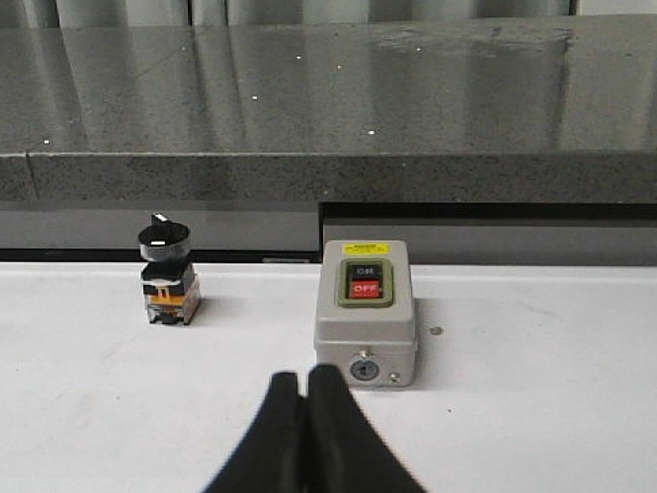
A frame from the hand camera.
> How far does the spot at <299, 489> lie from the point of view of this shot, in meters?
I'd estimate 0.082 m.
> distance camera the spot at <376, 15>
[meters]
The camera is 1.060 m from the spot at <376, 15>.
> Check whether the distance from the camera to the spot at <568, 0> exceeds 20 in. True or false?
True
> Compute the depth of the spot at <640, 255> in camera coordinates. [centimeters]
Maybe 52.1 cm.
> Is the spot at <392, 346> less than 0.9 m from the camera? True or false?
True
